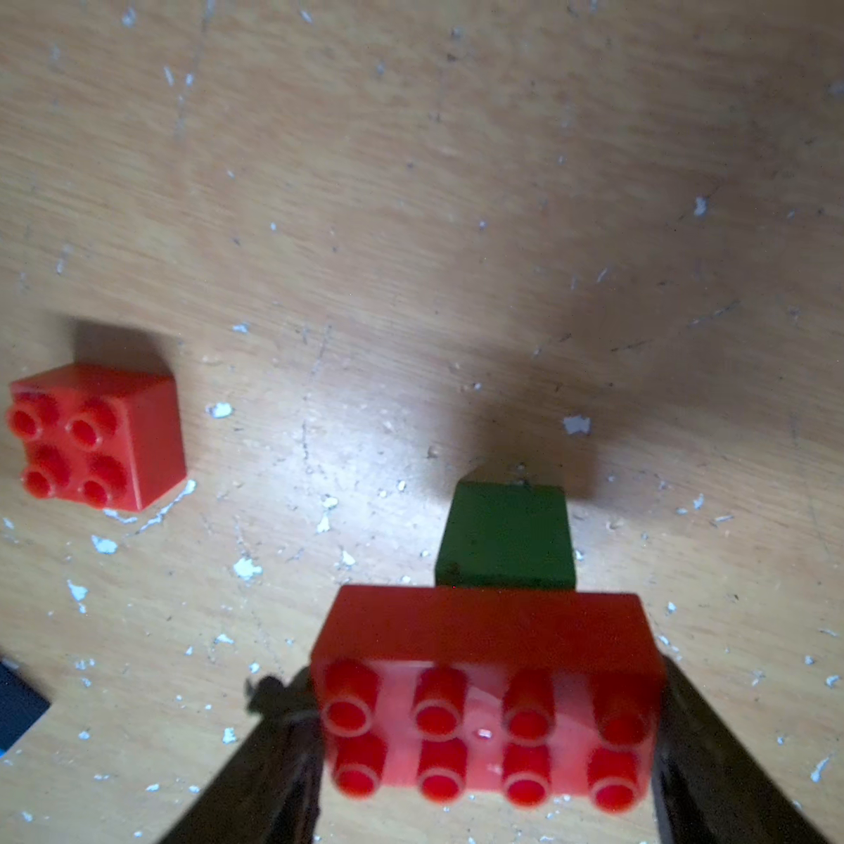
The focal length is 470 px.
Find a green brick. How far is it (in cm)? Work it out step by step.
Location: (507, 536)
Opposite edges: (443, 532), (571, 536)
Size in the image = √((571 - 443)² + (536 - 532)²) = 128 px
Real size ≈ 3.0 cm
Distance from the camera = focal length × real size / size in the image = 470 × 3.0 / 128 = 11.0 cm
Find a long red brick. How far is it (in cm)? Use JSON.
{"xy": [480, 636], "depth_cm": 8.3}
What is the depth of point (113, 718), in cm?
18.9
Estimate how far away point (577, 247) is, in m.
0.114
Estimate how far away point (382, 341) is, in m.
0.126
